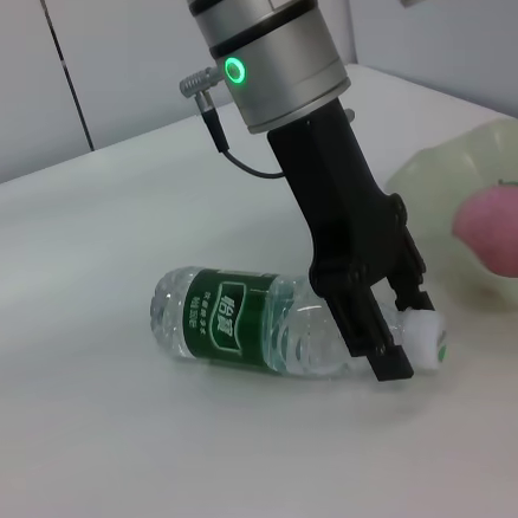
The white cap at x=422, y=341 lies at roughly 39.3 cm from the camera.
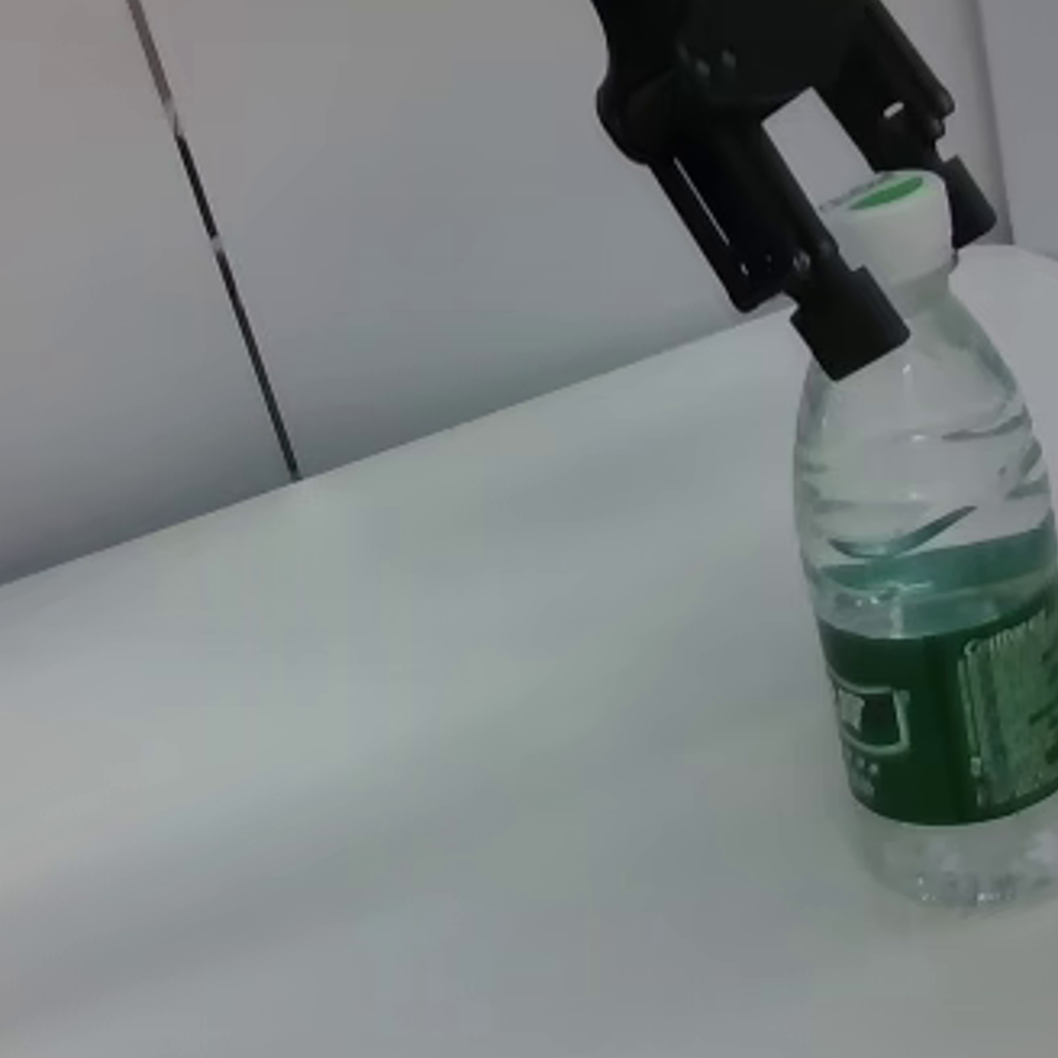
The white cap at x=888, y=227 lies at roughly 42.1 cm from the camera.
